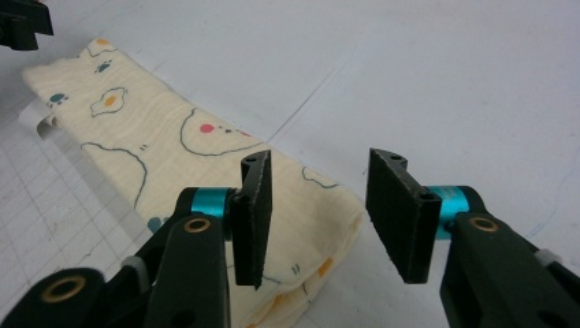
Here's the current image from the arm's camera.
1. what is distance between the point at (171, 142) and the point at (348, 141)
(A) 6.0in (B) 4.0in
(B) 4.0in
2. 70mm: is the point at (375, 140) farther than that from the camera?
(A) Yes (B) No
(A) Yes
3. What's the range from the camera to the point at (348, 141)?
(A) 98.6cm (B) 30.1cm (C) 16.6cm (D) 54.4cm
(C) 16.6cm
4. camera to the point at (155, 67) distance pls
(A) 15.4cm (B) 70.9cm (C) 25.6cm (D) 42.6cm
(C) 25.6cm
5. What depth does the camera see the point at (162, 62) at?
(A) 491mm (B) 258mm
(B) 258mm
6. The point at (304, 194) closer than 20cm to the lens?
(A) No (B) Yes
(B) Yes
